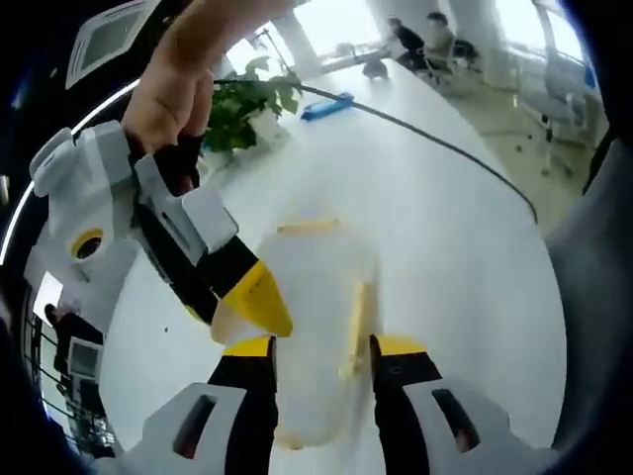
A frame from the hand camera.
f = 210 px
> does the camera sit more than 5 cm from pixel 209,245
Reply YES or NO.
YES
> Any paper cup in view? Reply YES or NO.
NO
> is there a green plant here
Reply YES or NO.
YES
